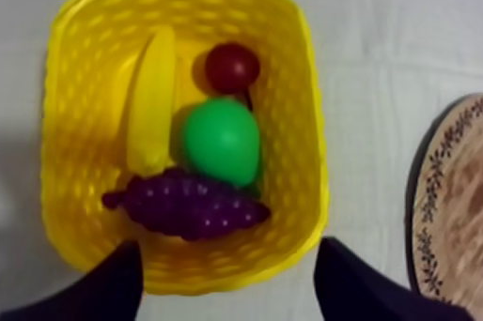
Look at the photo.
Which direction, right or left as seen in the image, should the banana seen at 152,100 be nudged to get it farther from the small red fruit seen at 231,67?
left
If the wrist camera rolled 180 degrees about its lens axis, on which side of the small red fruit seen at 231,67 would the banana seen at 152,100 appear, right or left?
right
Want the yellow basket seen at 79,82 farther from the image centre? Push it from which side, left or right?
right
